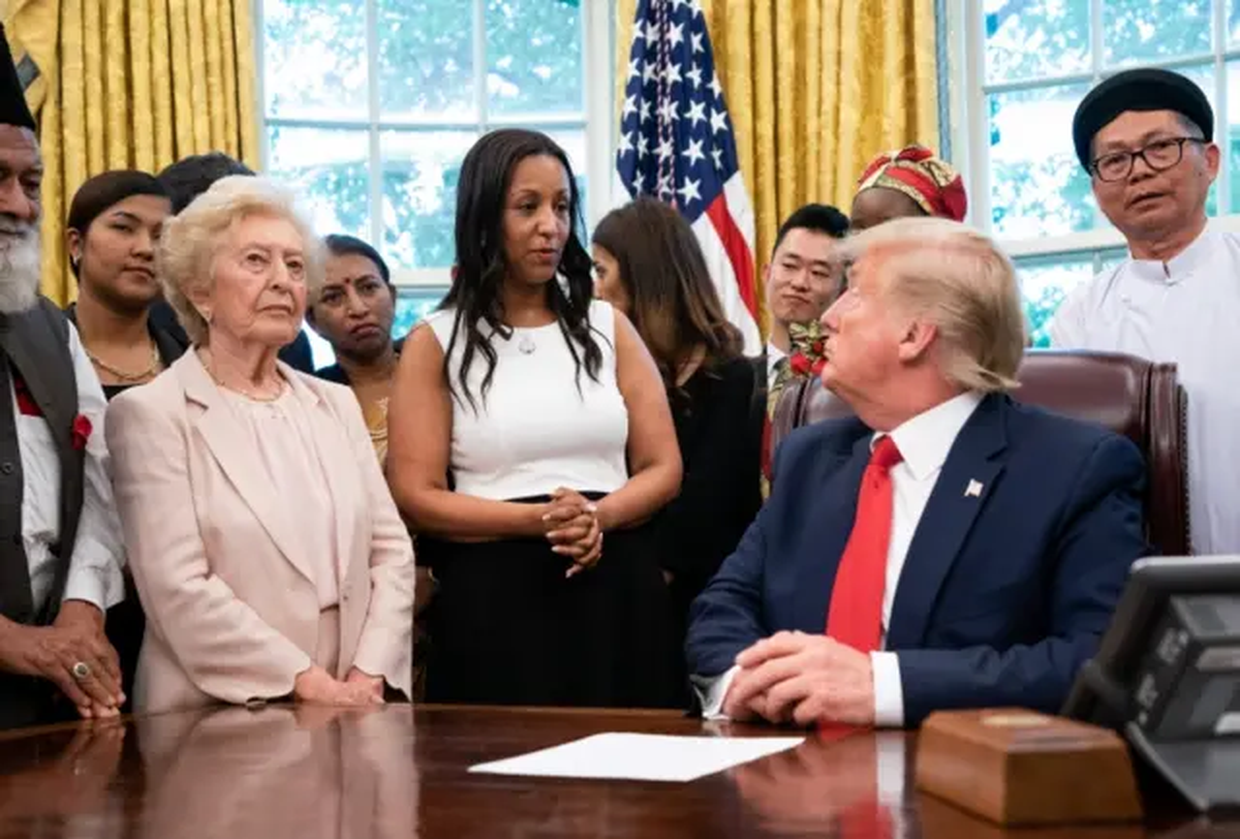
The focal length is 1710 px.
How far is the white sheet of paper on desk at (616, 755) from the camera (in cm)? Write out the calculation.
Opposite edges: (469, 770), (802, 737)
Physical size ≈ 32.8 cm
Size in the image = √((802 - 469)² + (770 - 737)²) = 335 px
Distance = focal length · physical size / size in the image = 1710 · 32.8 / 335 = 167.4 cm
